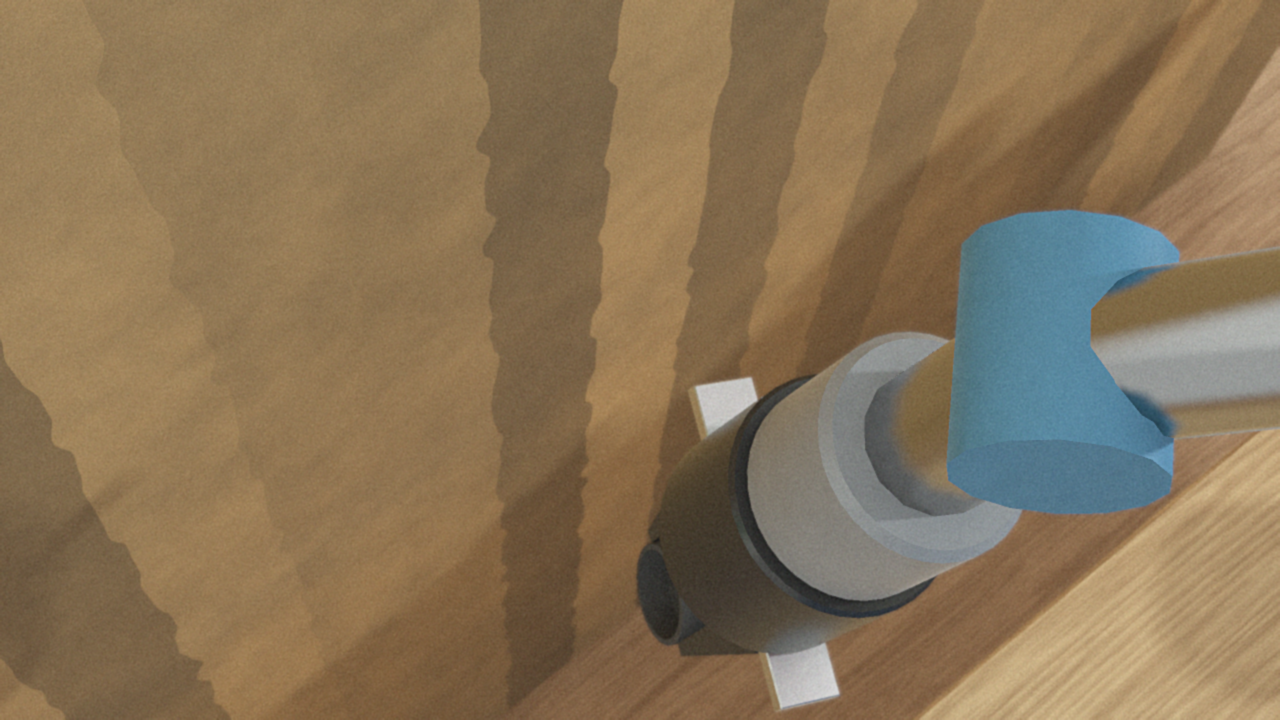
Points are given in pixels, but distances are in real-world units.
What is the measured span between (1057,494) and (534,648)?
0.967 m

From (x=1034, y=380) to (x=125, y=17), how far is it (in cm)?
24.0

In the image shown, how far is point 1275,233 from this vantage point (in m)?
1.773

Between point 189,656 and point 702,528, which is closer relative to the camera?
point 702,528

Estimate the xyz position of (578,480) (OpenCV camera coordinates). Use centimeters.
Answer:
(-3.4, 6.7, 120.7)

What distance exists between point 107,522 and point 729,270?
394mm

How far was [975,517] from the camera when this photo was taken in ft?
2.011

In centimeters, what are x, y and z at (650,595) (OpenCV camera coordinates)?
(0.4, 8.6, 79.7)

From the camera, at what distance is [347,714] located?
1269 mm

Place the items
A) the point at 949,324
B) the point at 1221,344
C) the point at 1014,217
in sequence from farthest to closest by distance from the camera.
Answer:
the point at 949,324 > the point at 1014,217 > the point at 1221,344

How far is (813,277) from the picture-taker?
120.9 cm

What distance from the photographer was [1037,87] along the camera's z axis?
121.7 cm

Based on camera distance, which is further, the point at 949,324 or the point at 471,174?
the point at 949,324

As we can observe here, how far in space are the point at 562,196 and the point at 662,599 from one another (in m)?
0.162

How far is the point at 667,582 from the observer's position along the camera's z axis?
80.0cm

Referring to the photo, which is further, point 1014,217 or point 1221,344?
point 1014,217

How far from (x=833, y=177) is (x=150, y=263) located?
0.498m

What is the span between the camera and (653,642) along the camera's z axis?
1.626 m

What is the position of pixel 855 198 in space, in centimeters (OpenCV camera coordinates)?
(11.3, -8.5, 113.8)

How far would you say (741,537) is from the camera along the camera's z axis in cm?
64.7

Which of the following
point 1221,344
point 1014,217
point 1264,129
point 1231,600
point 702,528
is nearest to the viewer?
point 1221,344

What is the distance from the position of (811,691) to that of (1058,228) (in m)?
0.221

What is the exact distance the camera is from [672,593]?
798mm
